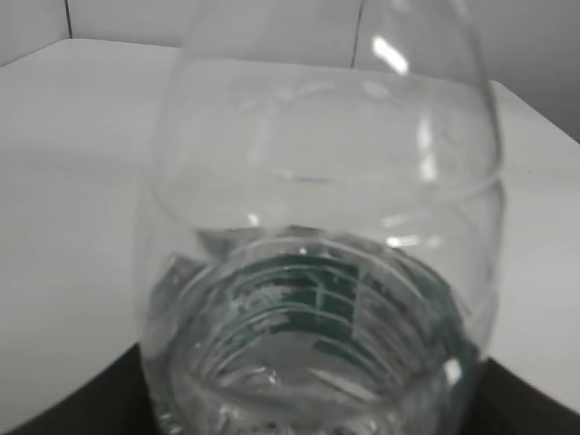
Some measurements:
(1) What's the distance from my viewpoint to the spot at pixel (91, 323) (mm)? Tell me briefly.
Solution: The estimated depth of the spot at pixel (91, 323) from the camera is 202 mm.
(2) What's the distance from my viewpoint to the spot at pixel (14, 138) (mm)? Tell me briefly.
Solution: The estimated depth of the spot at pixel (14, 138) from the camera is 362 mm.
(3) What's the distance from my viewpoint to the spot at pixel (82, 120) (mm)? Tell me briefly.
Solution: The estimated depth of the spot at pixel (82, 120) from the camera is 406 mm.
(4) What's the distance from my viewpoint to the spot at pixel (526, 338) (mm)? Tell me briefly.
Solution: The estimated depth of the spot at pixel (526, 338) from the camera is 213 mm.
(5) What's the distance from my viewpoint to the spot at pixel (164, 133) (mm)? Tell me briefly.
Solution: The estimated depth of the spot at pixel (164, 133) from the camera is 398 mm.
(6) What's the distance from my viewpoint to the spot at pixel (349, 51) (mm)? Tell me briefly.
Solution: The estimated depth of the spot at pixel (349, 51) from the camera is 643 mm.
